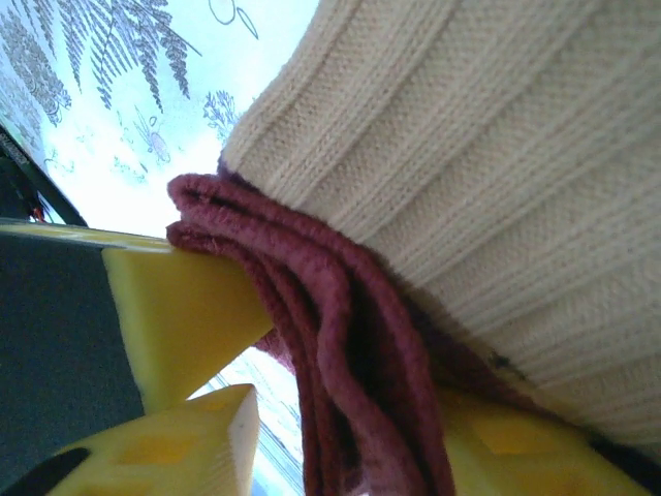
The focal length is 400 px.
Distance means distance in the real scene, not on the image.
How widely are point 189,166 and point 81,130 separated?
9.8 centimetres

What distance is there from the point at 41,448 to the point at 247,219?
0.06 m

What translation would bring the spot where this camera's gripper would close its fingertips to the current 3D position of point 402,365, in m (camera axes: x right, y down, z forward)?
(0.011, -0.015, -0.023)

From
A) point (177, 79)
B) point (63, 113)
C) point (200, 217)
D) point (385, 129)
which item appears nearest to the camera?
point (385, 129)

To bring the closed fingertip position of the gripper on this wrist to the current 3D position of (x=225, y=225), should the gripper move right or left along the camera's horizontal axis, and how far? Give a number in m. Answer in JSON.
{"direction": "left", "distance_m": 0.023}

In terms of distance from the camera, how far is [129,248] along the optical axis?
0.251 feet

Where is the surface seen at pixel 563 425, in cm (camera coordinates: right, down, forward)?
(3.9, 3.0, 6.8)

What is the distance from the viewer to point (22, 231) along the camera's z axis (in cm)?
7.5

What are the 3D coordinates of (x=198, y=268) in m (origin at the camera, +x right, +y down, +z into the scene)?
(-0.029, 0.004, 0.085)

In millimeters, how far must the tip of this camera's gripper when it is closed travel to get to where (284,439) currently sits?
139

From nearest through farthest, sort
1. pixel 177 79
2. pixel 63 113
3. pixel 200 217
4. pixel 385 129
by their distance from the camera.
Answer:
1. pixel 385 129
2. pixel 200 217
3. pixel 177 79
4. pixel 63 113

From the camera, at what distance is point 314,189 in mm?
75

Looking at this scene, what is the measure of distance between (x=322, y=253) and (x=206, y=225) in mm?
27

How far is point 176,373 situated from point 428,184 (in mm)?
59

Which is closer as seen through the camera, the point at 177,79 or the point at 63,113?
the point at 177,79

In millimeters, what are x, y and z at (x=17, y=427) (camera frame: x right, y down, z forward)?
(-59, 34, 75)

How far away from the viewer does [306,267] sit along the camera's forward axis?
7.7cm

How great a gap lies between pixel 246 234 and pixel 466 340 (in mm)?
47

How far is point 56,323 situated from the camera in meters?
0.07

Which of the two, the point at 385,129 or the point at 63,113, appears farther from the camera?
the point at 63,113

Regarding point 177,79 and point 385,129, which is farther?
point 177,79

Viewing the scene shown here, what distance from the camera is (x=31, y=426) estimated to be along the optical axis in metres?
0.07

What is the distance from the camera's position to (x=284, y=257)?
0.260 ft

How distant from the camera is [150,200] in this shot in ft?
0.56

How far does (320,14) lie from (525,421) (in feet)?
0.25

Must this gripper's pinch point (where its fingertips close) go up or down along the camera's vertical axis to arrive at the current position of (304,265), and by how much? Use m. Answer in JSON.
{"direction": "up", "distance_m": 0.032}

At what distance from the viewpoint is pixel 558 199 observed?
0.05m
